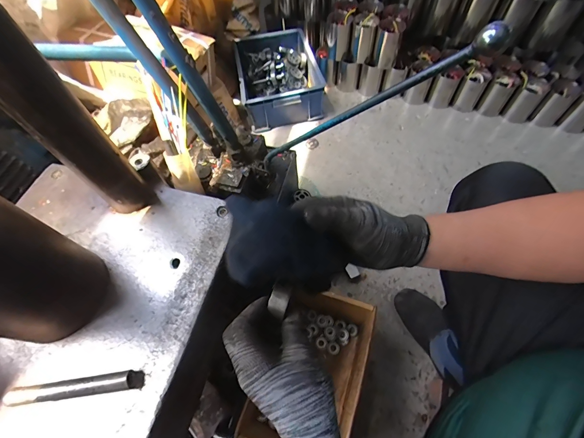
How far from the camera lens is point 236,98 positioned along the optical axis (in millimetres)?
1146

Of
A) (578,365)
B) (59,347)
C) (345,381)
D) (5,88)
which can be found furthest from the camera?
(345,381)

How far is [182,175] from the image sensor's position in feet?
1.809

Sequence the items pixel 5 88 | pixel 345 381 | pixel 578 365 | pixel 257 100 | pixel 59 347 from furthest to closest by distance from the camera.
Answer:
pixel 257 100
pixel 345 381
pixel 59 347
pixel 578 365
pixel 5 88

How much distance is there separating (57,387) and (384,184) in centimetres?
94.0

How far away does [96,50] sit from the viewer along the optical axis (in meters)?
0.500

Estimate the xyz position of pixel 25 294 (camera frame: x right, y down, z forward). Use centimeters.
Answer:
(-29.0, 8.2, 32.5)

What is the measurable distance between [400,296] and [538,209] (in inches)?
18.49

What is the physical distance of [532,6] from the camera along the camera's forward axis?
39.65 inches

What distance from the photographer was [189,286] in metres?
0.416

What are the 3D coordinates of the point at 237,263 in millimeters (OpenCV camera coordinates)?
(-58, 47, 319)

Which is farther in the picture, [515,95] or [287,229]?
[515,95]

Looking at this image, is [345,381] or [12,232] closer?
[12,232]

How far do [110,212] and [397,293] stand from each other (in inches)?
26.62

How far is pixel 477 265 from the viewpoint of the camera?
346 millimetres

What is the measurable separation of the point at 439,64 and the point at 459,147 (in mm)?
840

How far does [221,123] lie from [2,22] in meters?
0.302

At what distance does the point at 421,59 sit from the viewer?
1.086 meters

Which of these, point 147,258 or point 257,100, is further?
point 257,100

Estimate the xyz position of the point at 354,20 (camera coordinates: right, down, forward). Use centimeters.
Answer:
(21.1, -66.9, 100.6)

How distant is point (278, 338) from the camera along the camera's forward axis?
32.3 cm

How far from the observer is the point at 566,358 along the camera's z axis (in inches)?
13.23

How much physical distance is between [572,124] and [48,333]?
1.480m
